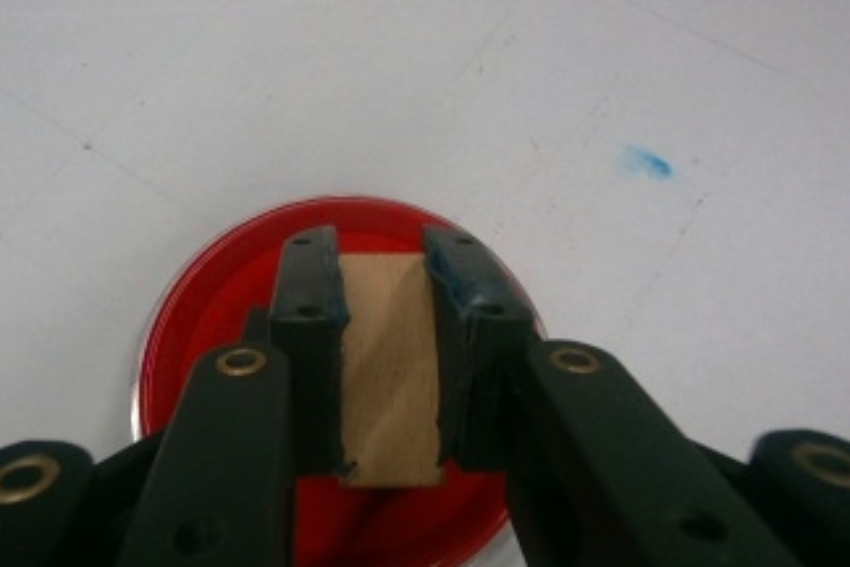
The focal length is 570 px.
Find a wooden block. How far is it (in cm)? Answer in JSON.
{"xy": [389, 350], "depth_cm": 9.6}
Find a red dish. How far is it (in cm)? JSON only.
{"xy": [381, 539], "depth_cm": 9.8}
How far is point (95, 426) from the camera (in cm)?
11.7
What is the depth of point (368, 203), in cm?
11.7
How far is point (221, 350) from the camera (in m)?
0.079
